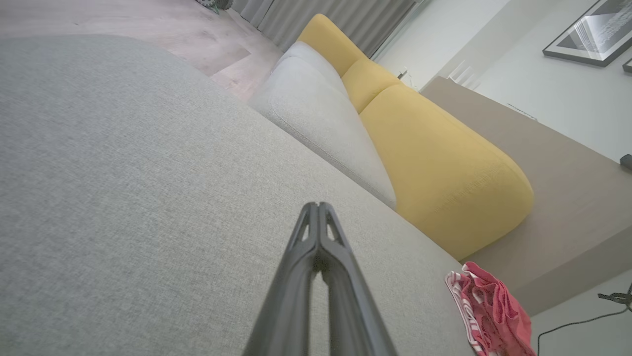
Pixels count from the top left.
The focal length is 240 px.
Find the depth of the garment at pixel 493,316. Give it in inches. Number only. 14.6
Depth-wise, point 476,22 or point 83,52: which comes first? point 83,52
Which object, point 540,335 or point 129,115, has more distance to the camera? point 540,335
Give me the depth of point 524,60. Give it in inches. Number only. 60.6
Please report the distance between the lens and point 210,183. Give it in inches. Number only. 9.6
